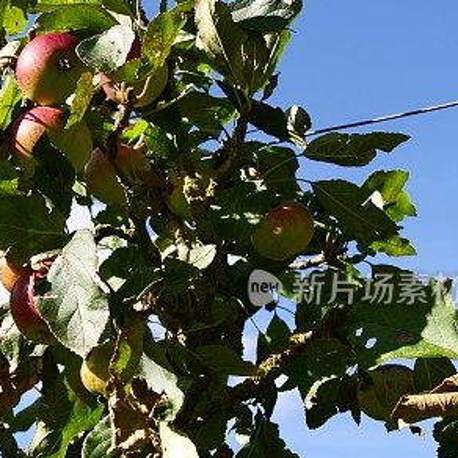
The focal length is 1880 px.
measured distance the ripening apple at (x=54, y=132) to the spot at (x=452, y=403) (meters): 0.34
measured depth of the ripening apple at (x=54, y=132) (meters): 1.36
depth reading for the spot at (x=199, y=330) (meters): 1.48
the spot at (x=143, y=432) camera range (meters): 1.36
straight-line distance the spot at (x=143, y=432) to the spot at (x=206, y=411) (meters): 0.16
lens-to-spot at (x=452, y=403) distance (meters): 1.32
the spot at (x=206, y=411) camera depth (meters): 1.51
